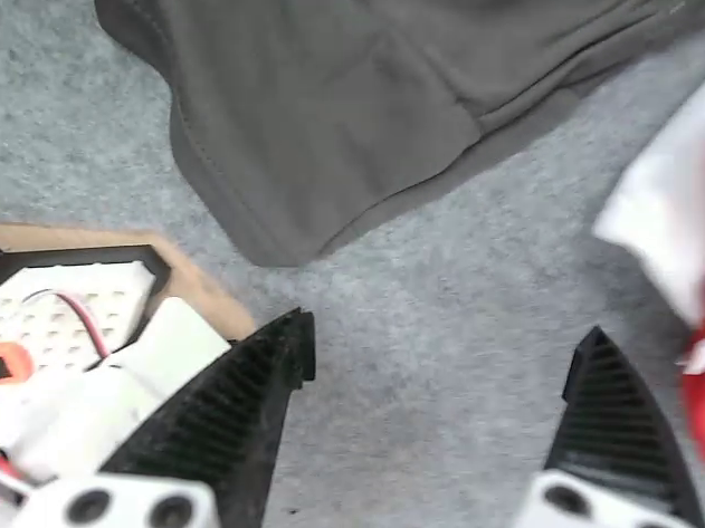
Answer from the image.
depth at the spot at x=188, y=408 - 9.2 cm
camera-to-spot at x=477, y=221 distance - 18.9 cm
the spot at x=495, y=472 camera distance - 24.6 cm
